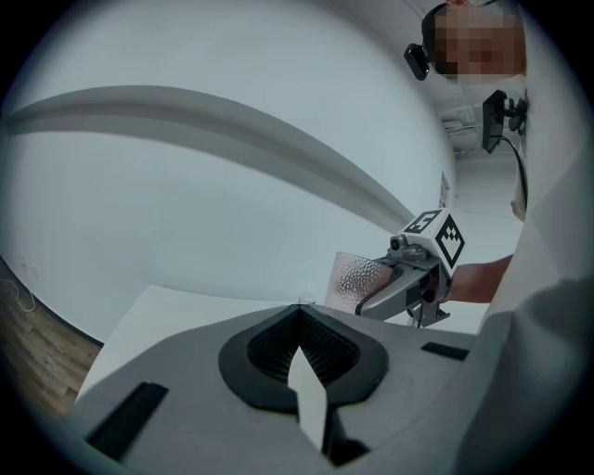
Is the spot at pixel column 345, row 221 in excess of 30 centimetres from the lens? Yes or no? yes
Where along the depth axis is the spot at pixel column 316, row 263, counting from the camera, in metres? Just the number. 0.748
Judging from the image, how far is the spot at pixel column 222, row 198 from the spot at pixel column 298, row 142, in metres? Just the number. 0.390
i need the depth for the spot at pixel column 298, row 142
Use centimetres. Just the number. 52.1
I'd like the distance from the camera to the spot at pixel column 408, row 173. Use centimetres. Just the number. 74.6
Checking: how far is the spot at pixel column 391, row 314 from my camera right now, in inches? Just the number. 4.8
